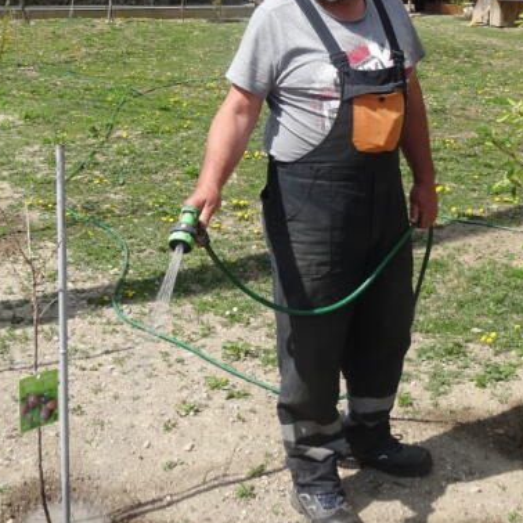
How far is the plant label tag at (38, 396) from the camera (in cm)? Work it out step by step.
Opposite edges: (38, 372), (38, 428)
Actual size ~ 16.6 cm
Size in the image = 428 - 372 = 56 px
Focal length ~ 940 px
Depth = focal length * actual size / size in the image = 940 * 16.6 / 56 = 278.6 cm
